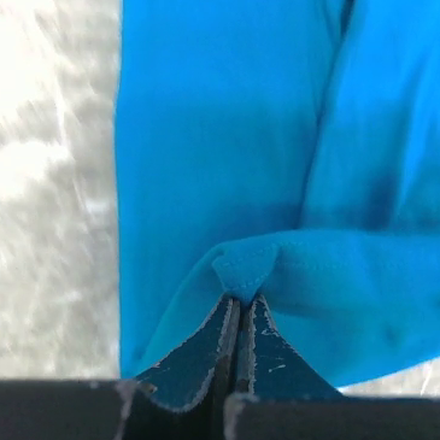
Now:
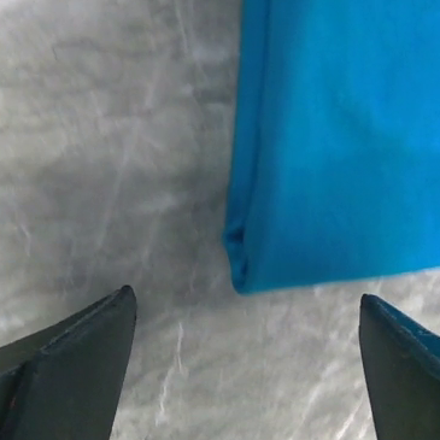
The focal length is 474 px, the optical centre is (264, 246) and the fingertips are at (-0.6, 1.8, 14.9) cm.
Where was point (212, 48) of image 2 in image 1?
[98, 202]
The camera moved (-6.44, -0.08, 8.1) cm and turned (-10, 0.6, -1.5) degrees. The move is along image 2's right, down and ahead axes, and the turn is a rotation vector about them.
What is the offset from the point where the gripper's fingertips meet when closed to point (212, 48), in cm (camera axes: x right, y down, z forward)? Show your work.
Same point in image 1: (98, 202)
Lens distortion: small
Corrected for the turn = (98, 202) rotated by (10, -0.6, 1.5) degrees = (89, 111)
Shift in x = 89 - 212 = -123 px
Pixels from centre = 89 - 264 = -175 px
Depth = (focal length * move right - pixels from centre * move ahead) / shift = (474 * (-6.44) - (-175) * 8.1) / (-123) = (-3052.56 - (-1417.5)) / (-123) = -1635.06 / (-123) = 13.3 cm
Right of the camera = (x - centre x) * depth / focal length = (212 - 264) * 13.3 / 474 = -1.5 cm
Down from the camera = (y - centre y) * depth / focal length = (48 - 246) * 13.3 / 474 = -5.6 cm
From the fingertips = (right, down, depth) - fingertips = (-1.5, -5.6, 13.3) - (-0.6, 1.8, 14.9) = (-0.9, -7.4, -1.6) cm
Between the fingers? no
